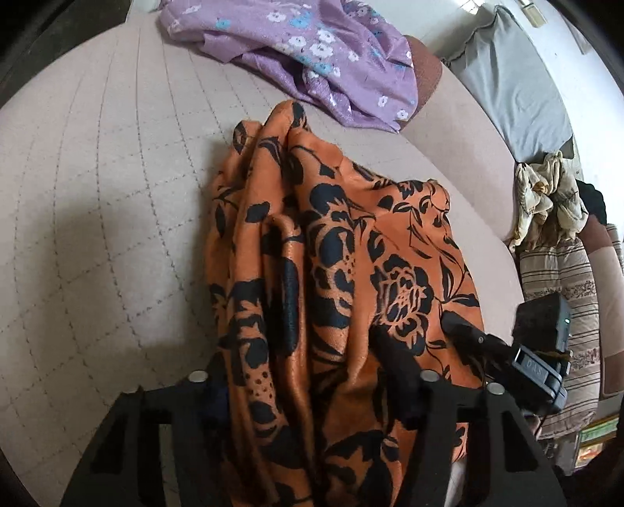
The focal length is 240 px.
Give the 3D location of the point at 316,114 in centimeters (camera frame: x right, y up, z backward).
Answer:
(0.7, 19.0, -25.4)

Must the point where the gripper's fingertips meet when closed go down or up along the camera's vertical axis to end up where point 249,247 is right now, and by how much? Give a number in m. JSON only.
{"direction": "up", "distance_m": 0.043}

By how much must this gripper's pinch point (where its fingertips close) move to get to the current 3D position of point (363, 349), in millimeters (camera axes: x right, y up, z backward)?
(21, 2, 41)

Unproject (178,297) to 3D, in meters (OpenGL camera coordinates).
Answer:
(-0.070, -0.016, -0.111)

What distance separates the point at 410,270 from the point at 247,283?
106mm

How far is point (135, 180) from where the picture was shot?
0.115m

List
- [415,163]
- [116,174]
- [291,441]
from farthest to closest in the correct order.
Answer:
1. [415,163]
2. [116,174]
3. [291,441]

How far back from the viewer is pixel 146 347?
0.303 ft

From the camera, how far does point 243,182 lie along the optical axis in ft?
0.412

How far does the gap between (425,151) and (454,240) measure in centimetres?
26.6

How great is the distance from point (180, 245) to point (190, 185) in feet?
0.148

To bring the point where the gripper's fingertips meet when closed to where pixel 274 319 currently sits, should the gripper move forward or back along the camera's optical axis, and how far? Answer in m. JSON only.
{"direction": "back", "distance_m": 0.039}

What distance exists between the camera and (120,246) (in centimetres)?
10.0

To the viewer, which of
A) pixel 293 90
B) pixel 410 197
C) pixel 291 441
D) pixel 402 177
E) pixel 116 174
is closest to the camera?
pixel 291 441

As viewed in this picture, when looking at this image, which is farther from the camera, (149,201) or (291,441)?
(149,201)

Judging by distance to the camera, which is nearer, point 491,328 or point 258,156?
point 258,156

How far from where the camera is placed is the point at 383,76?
273 mm

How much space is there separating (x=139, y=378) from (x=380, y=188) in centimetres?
20.1

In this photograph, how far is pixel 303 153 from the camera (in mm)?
111

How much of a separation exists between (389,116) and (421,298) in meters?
0.371

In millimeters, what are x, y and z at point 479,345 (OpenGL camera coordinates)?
(130, -61, -144)

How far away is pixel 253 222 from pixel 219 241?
2.6 centimetres

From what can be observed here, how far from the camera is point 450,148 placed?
0.460 metres

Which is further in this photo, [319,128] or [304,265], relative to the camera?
[319,128]

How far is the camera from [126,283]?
97 millimetres

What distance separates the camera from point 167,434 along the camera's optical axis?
8.0 cm

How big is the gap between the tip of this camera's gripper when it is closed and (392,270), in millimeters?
58
